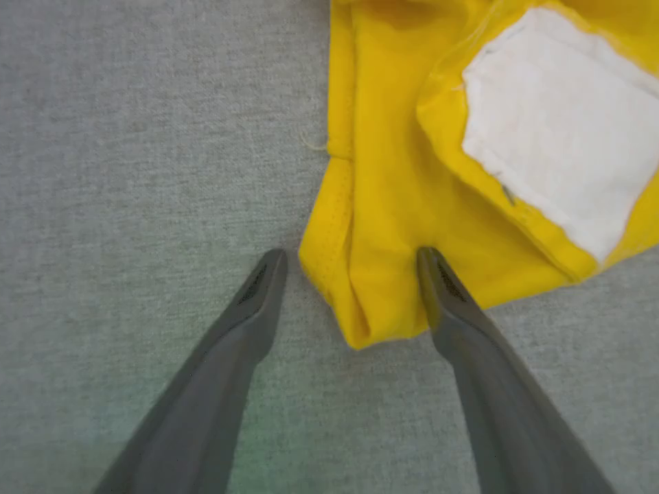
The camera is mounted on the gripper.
Input: Find the real distance, not the image one, between the point at (281, 335) and the point at (241, 172). (in inches) Number only.
Output: 2.0
Input: Let me know the depth of the point at (241, 172). (in inches) Number only.
Output: 4.0
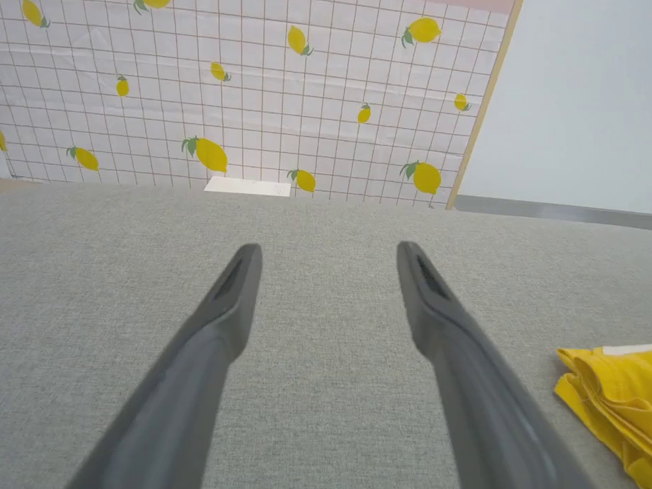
Input: Find the real distance, not the image one, between the point at (110, 375) and the point at (647, 148). (in inches) Number only.
Output: 61.3
Input: Let me know the depth of the point at (105, 369). (in inches) Number only.
Output: 8.5
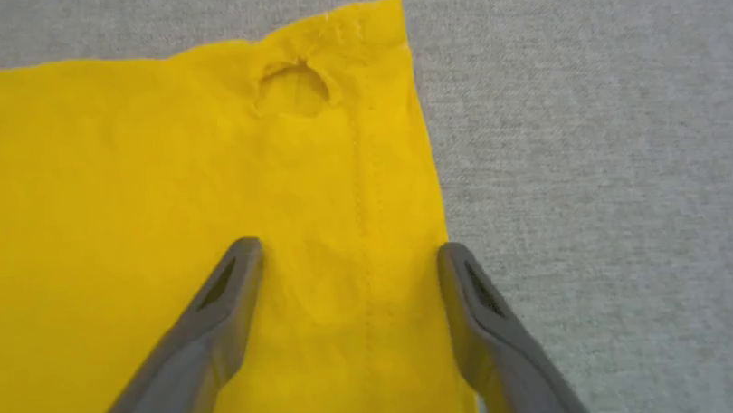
Input: Find the real distance, not the image one, between the point at (546, 273) and the point at (312, 410). (in inches) Number only.
Output: 2.4
Input: Let me know the depth of the point at (53, 10). (in inches) Number only.
Output: 5.2
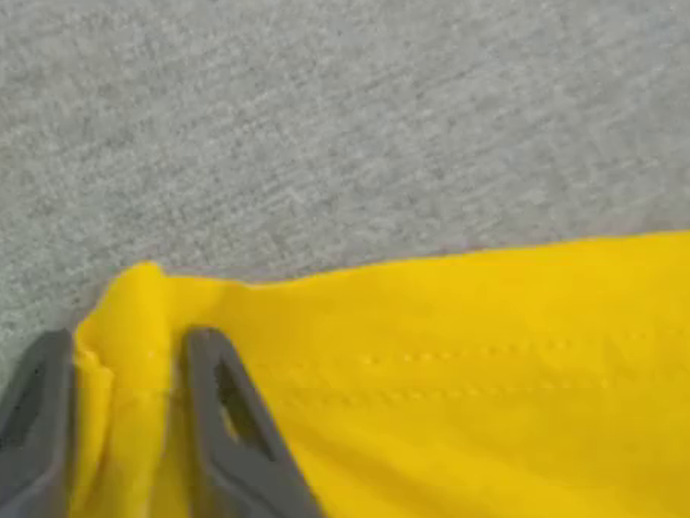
Input: Find the real distance, not the image one, between the point at (452, 222) and the point at (377, 167). (in inches) Number only.
Output: 0.6
Input: Let me know the depth of the point at (199, 185). (in inches) Number only.
Output: 4.6
